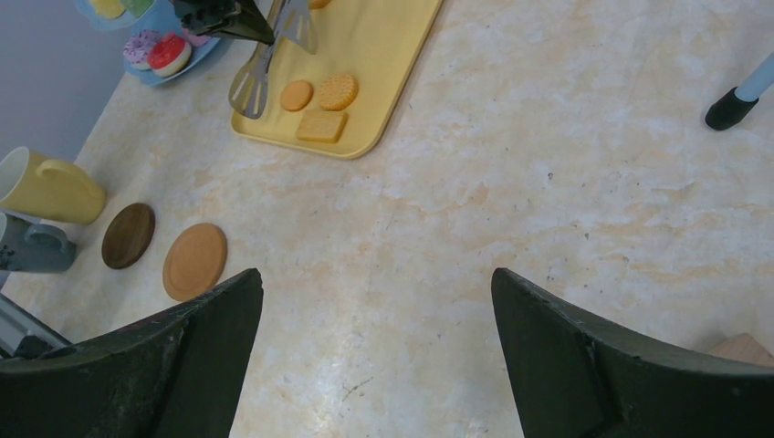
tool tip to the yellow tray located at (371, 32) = 39.1 centimeters
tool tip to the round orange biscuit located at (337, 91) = 32.6 centimeters
